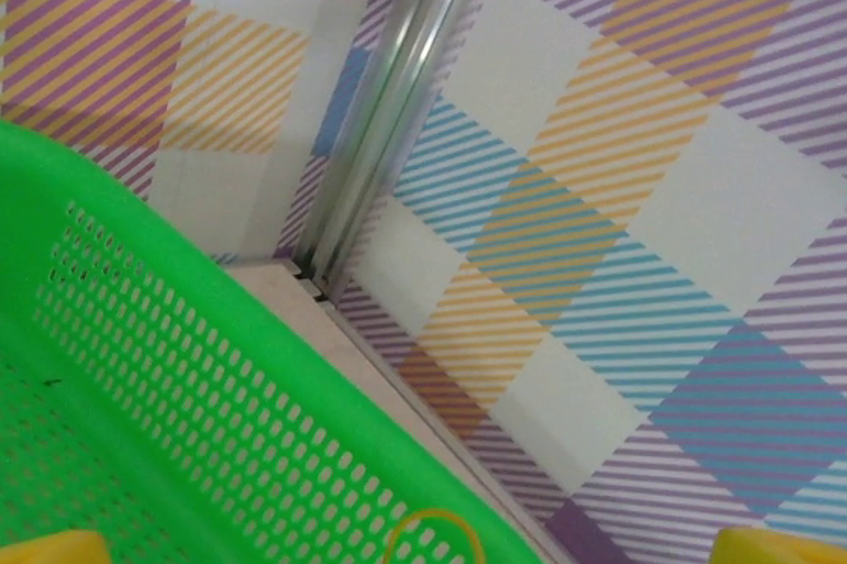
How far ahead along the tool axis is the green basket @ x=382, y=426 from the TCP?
126 millimetres
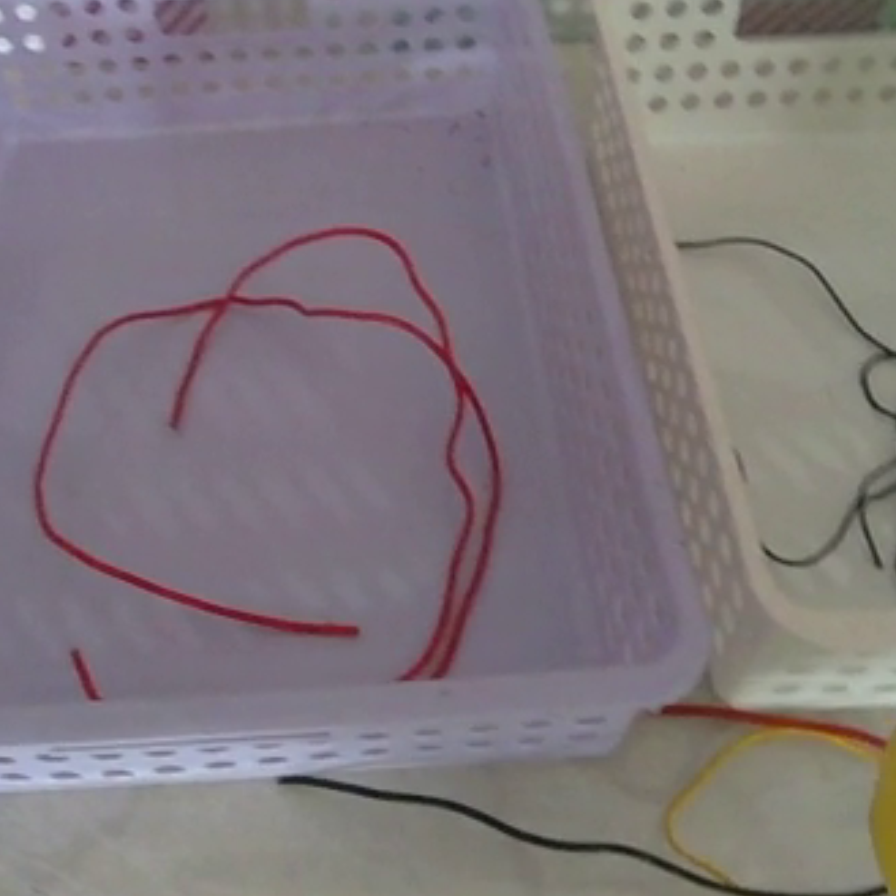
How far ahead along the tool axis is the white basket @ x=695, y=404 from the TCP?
207 millimetres
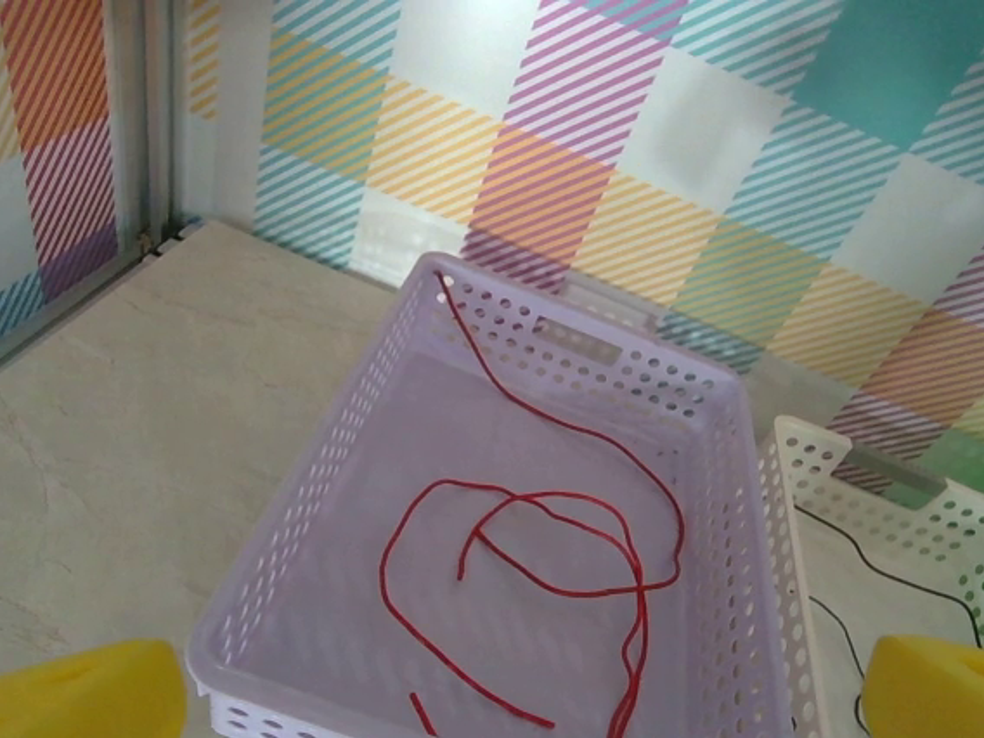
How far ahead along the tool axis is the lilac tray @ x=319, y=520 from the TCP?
258 millimetres
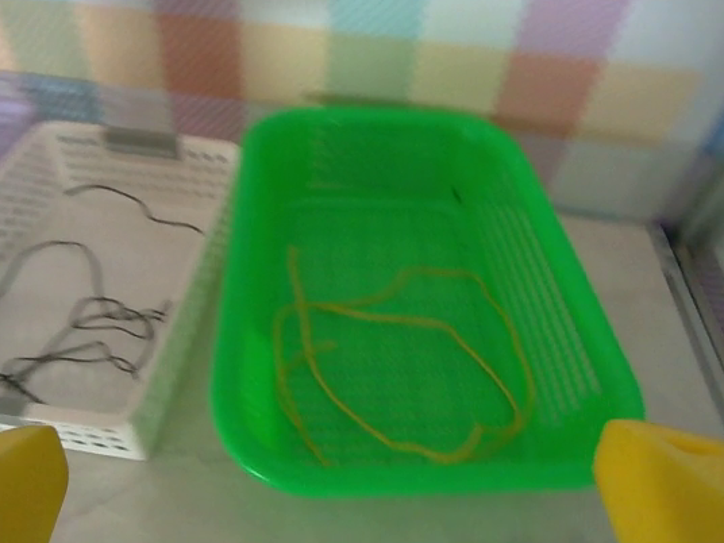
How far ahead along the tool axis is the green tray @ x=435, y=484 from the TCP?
133 millimetres
